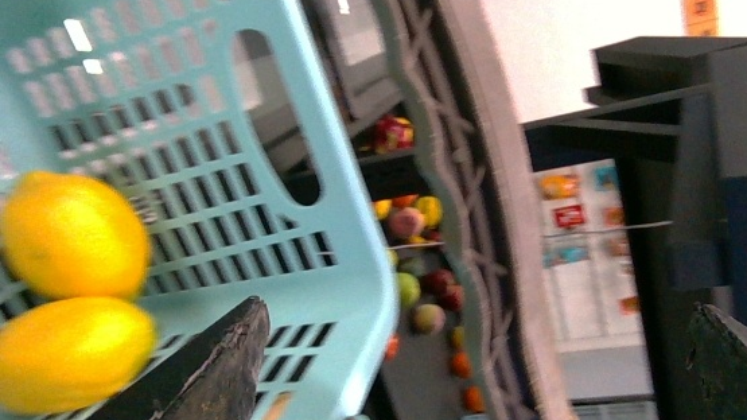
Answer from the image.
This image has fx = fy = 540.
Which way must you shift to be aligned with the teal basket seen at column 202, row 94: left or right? Left.
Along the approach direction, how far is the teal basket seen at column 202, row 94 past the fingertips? Roughly 22.7 cm.
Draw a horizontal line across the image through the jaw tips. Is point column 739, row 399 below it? Yes.
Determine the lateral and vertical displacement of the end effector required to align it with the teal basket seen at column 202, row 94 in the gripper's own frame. Left: 14.3 cm, down: 3.0 cm.
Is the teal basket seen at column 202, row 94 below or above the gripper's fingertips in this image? Above.
